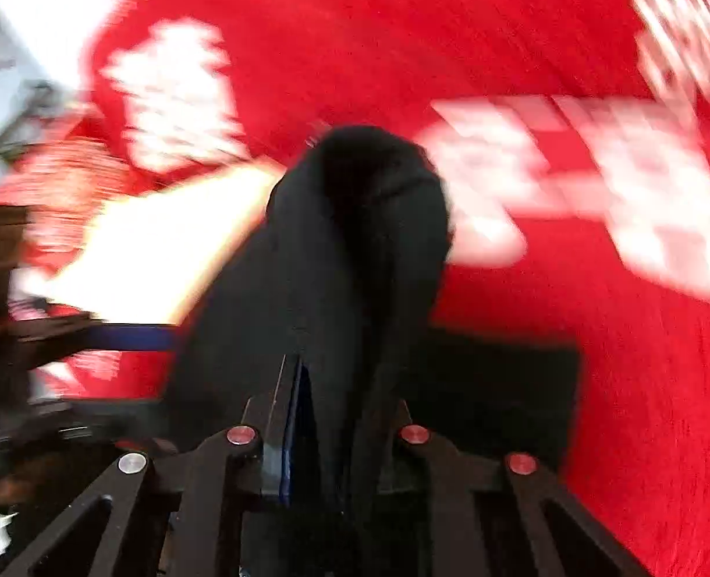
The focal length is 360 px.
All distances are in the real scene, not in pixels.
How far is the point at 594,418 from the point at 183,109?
2.592 feet

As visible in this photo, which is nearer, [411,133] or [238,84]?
[411,133]

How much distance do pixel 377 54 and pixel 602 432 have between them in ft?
1.517

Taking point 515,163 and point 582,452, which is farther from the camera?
point 515,163

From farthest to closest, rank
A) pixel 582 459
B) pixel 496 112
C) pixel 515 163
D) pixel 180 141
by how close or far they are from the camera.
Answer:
1. pixel 180 141
2. pixel 496 112
3. pixel 515 163
4. pixel 582 459

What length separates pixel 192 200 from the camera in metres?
0.622

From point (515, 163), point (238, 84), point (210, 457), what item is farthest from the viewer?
point (238, 84)

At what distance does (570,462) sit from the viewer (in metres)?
0.149

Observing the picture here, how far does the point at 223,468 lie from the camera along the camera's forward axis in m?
0.067

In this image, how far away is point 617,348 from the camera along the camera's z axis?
0.168 m

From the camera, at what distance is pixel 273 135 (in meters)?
0.562

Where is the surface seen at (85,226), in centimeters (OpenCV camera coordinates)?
(-65.4, -14.6, 68.8)

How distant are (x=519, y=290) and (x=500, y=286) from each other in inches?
0.57

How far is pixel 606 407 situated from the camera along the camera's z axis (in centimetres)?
15.4

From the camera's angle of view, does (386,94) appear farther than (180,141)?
No

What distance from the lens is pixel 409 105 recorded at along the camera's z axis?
42.7 centimetres

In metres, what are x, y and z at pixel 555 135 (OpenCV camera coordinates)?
(0.234, -0.171, 0.338)

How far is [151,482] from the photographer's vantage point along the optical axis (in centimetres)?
6.2

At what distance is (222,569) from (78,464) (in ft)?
0.385

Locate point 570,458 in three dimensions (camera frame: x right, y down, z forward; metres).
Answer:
(0.116, 0.090, 0.150)

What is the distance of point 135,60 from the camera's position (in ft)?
1.885

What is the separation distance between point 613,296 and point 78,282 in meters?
0.914
